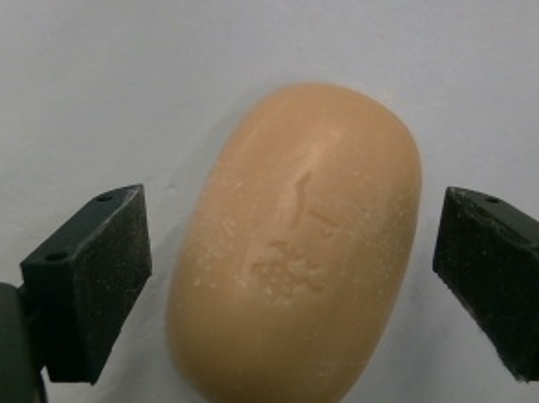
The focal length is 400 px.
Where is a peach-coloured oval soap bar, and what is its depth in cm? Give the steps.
Position in the image: (292, 257)
Endpoints: (194, 216), (398, 288)
Apparent size = √((398 − 194)² + (288 − 216)²) = 216 px
Physical size ≈ 5.6 cm
Distance from the camera = focal length × physical size / apparent size = 400 × 5.6 / 216 = 10.4 cm
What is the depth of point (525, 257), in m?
0.073
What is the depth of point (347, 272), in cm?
9.6
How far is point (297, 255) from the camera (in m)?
0.096
